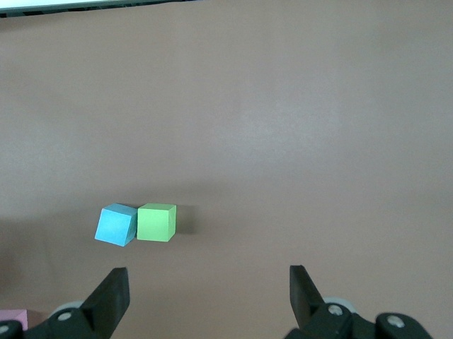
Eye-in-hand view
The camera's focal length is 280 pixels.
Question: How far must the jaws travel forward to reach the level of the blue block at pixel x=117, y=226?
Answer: 0.346 metres or so.

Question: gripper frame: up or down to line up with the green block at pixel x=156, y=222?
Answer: It's down.

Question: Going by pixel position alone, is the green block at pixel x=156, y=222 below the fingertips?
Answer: No.

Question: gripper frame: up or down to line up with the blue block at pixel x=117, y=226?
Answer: Move the gripper down.

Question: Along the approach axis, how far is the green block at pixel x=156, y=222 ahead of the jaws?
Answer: Close to 0.343 metres.

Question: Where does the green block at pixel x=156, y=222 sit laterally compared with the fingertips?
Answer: That's 0.119 metres left.

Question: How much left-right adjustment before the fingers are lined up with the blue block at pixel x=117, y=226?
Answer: Best guess: 0.196 metres left.

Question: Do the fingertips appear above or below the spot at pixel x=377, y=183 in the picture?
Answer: The fingertips appear below the spot at pixel x=377, y=183 in the picture.

